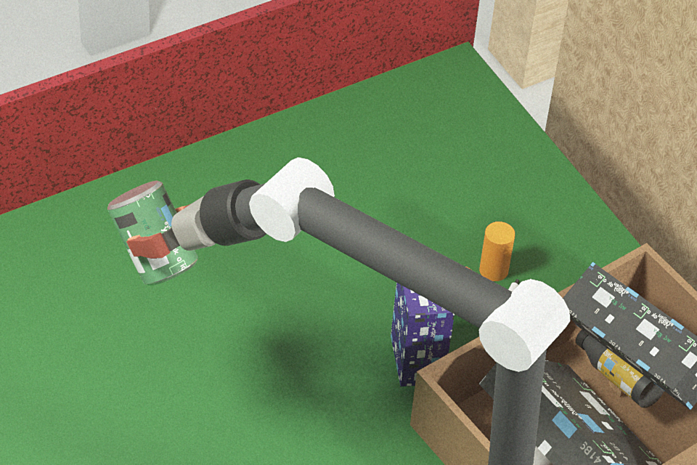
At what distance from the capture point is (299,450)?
269.6 cm

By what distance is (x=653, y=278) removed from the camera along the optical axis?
2810 millimetres

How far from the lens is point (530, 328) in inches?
81.23

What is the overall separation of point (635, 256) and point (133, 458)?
0.738 metres

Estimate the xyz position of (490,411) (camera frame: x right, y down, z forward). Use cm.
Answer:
(19.3, 24.3, 274.9)

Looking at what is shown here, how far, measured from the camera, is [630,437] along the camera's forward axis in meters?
2.665

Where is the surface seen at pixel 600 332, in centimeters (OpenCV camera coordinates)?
(33.2, 13.2, 266.9)

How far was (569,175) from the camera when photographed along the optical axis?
9.991 ft

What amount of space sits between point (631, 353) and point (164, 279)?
2.060 ft

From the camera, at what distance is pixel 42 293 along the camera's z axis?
2.845m

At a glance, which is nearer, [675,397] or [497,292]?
[497,292]

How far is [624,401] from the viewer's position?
2.772 metres

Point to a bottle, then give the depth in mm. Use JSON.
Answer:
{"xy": [619, 372], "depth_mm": 2716}

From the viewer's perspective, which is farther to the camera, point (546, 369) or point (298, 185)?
point (546, 369)

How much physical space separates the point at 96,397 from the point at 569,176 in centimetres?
80.2

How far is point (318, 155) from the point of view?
3045 mm

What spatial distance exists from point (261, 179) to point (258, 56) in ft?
0.596

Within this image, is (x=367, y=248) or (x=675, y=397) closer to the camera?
(x=367, y=248)

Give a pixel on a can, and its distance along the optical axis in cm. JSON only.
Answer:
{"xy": [149, 220], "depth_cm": 243.0}
